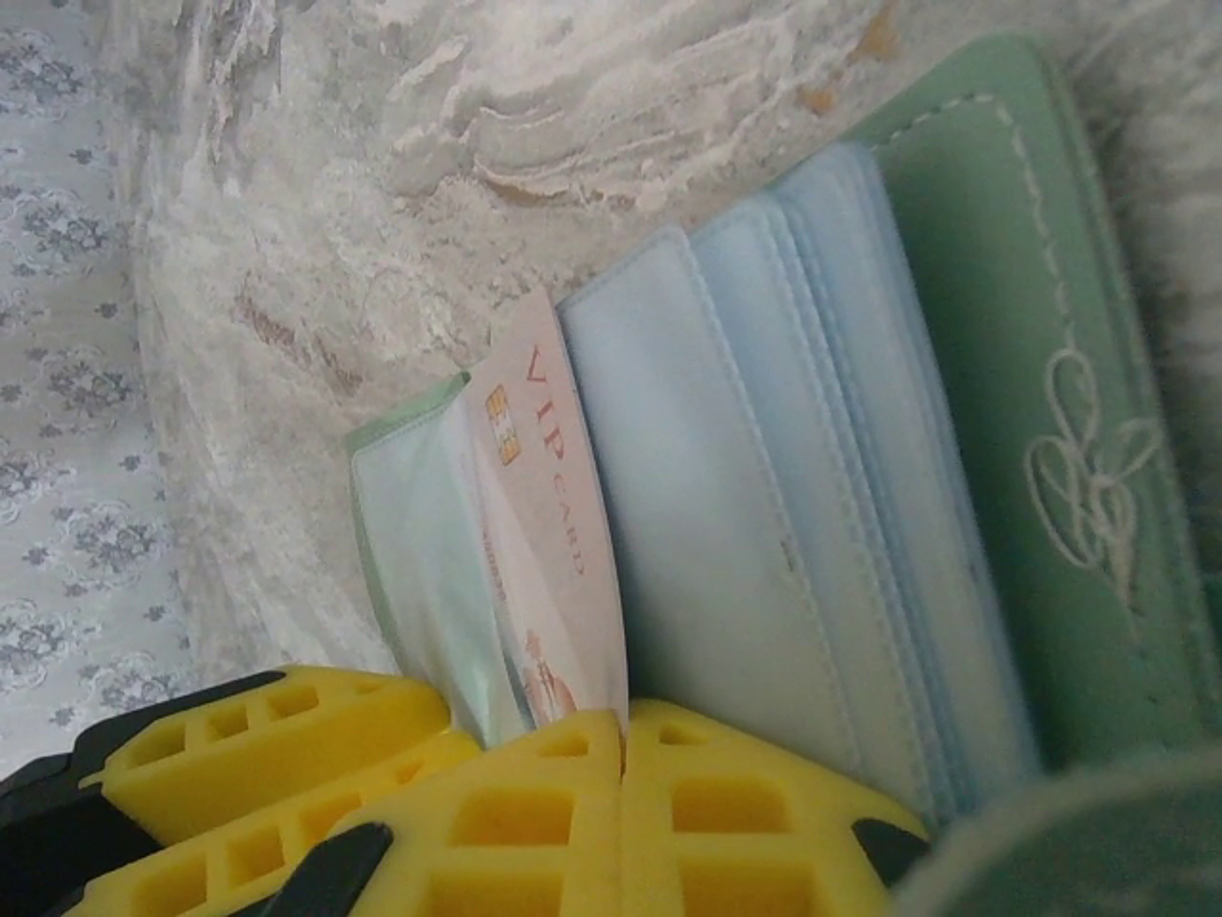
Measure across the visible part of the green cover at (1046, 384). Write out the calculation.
Actual size ≈ 5.7 cm
Opposite edges: (945, 62), (1160, 745)
Size in the image = √((1160 - 945)² + (745 - 62)²) = 716 px
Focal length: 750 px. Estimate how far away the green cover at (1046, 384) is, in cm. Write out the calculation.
Distance = focal length · actual size / size in the image = 750 · 5.7 / 716 = 6.0 cm
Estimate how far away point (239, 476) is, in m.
0.309
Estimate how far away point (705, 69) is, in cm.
8.4
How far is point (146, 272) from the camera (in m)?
0.441
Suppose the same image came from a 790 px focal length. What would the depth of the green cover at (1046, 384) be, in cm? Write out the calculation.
Distance = focal length · actual size / size in the image = 790 · 5.7 / 716 = 6.3 cm
